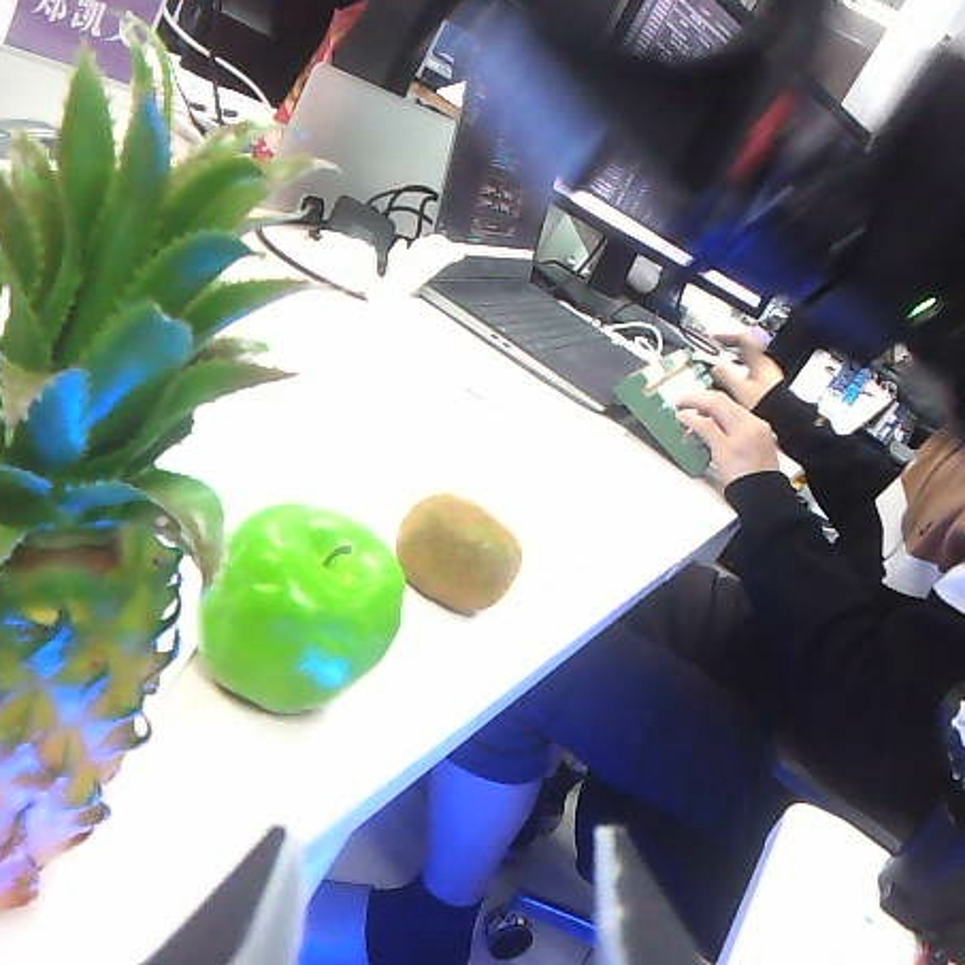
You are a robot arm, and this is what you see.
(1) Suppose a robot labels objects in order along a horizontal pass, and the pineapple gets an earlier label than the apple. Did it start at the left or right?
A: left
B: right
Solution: A
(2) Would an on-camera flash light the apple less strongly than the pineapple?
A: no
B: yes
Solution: B
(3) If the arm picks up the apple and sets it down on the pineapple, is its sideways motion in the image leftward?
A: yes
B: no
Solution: A
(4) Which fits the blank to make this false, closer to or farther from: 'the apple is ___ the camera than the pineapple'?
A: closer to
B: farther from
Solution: A
